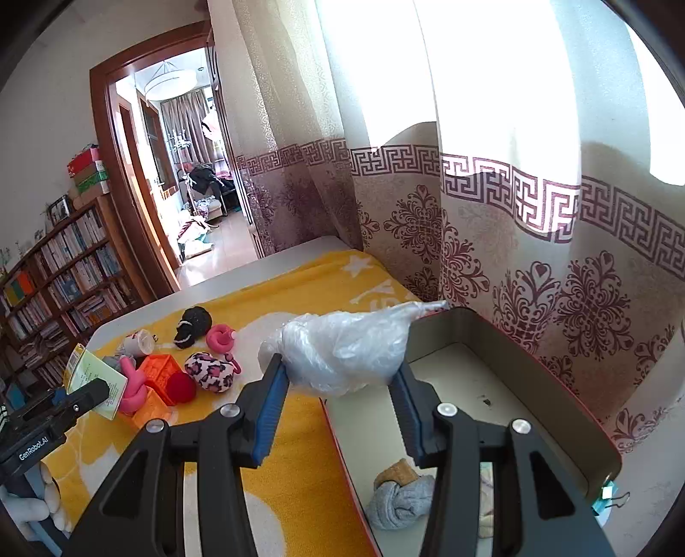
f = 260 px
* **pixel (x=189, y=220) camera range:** 307.8 centimetres
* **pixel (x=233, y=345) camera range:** 37.5 centimetres
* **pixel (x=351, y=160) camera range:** 40.2 centimetres
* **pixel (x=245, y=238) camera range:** 301.6 centimetres
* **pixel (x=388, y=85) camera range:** 29.8 centimetres
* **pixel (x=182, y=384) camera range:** 28.1 centimetres
